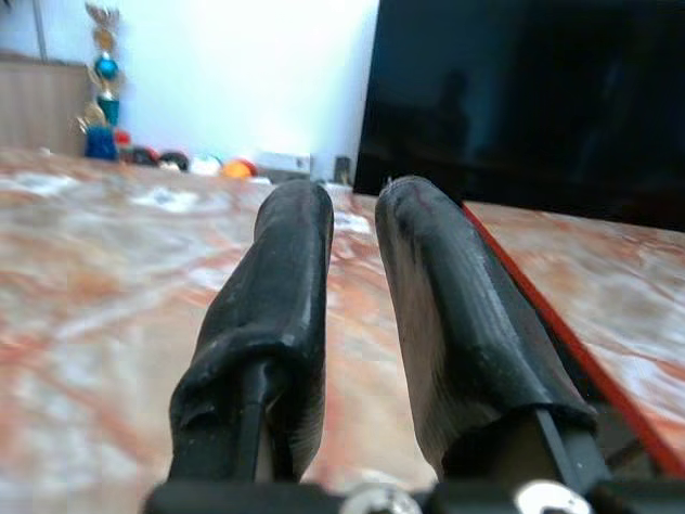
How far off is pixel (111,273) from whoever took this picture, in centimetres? Roughly 47.5 cm from the viewpoint.
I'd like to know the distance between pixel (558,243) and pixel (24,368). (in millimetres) That's roughly 790 mm.
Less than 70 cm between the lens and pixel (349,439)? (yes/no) yes
